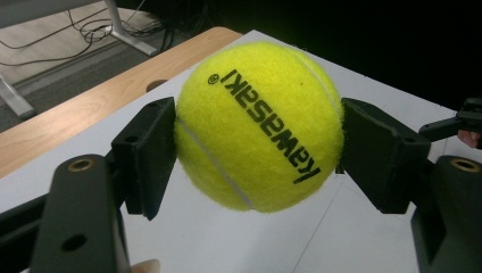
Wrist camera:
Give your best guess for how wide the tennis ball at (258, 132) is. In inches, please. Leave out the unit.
2.7

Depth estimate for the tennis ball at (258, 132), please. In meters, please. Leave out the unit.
0.088

